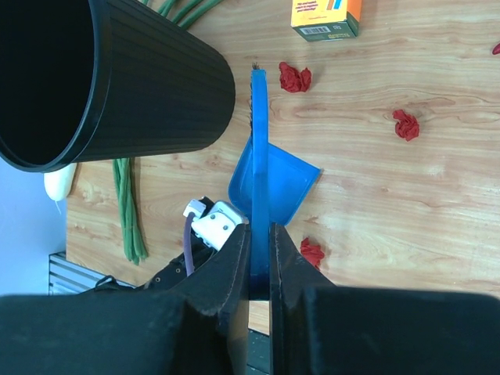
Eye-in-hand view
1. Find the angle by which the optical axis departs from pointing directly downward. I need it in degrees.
30°.
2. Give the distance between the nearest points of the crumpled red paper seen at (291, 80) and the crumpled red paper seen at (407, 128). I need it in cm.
11.8 centimetres.
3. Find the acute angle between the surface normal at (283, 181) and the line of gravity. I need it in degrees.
3°.
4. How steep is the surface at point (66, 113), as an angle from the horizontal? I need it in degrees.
87°.
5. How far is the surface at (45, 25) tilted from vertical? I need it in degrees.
8°.
